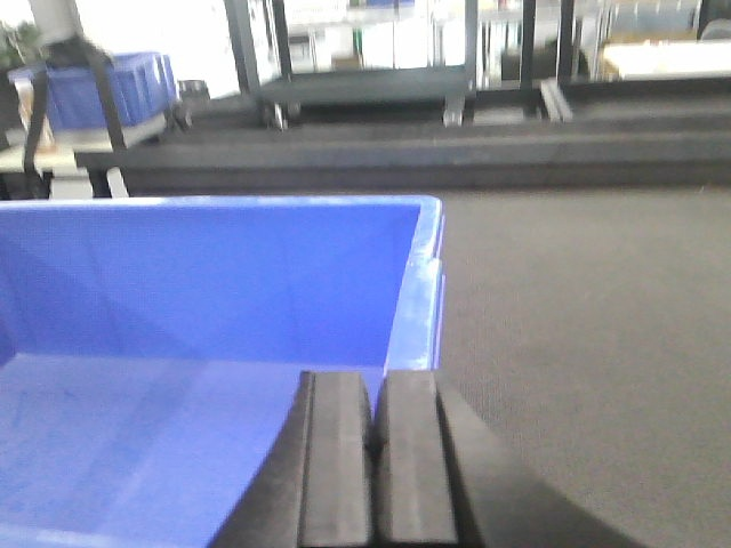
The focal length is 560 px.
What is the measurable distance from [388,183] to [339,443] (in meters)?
0.94

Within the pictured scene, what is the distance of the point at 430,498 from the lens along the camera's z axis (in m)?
0.08

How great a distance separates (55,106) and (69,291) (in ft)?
4.33

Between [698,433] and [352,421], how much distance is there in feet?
1.51

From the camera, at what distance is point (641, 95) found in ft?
6.09

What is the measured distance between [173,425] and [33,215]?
9.41 inches

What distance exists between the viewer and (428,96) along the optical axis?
5.620 ft

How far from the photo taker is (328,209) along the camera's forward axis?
0.48m

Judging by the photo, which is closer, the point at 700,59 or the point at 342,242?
the point at 342,242

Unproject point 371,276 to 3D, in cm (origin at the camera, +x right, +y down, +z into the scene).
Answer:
(0.9, 2.0, 50.6)

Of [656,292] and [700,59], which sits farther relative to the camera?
[700,59]

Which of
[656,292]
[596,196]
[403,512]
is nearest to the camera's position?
[403,512]

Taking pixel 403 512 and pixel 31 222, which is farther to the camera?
pixel 31 222

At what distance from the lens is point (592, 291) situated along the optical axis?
655 millimetres

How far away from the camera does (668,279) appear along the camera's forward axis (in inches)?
26.22

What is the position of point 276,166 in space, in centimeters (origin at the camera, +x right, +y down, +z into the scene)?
(-15.7, -16.4, 104.1)

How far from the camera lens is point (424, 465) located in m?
0.08

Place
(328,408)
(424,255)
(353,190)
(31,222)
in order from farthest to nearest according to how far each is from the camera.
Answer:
1. (353,190)
2. (31,222)
3. (424,255)
4. (328,408)

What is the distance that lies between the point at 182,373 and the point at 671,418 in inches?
17.23

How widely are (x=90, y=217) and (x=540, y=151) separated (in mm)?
695

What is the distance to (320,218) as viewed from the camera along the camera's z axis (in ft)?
1.61

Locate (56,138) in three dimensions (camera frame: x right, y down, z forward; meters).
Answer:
(-0.897, -0.342, 1.677)

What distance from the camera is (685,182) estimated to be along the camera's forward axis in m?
0.91
